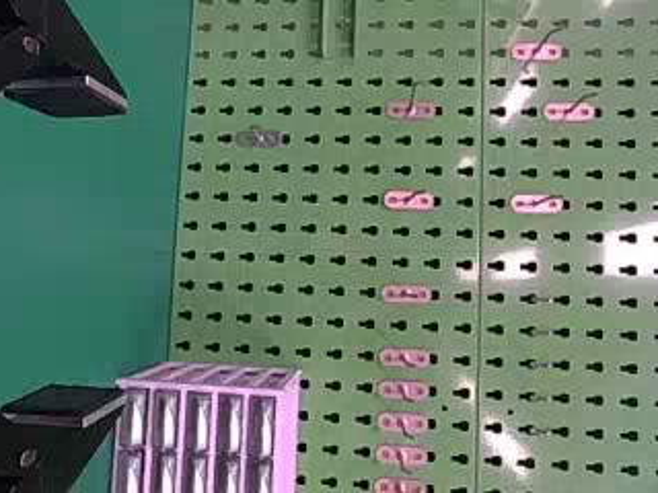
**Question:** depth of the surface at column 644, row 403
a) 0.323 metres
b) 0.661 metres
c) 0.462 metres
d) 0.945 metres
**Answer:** b) 0.661 metres

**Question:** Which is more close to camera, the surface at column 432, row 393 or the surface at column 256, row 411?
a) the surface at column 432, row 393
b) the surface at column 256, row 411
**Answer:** b) the surface at column 256, row 411

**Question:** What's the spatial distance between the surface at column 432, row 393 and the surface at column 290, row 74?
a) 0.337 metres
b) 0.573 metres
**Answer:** b) 0.573 metres

